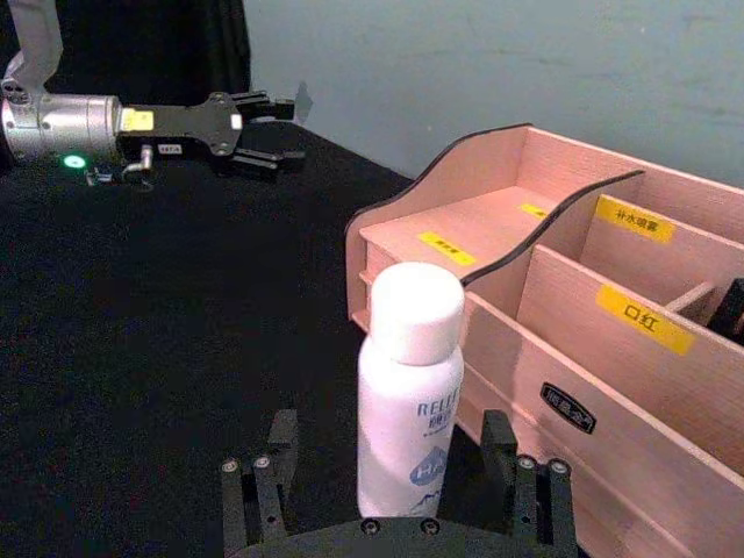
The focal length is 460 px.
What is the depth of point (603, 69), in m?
0.402
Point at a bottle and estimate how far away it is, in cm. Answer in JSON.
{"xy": [412, 355], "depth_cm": 16.8}
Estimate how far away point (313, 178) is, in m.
0.653
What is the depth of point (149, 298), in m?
0.406
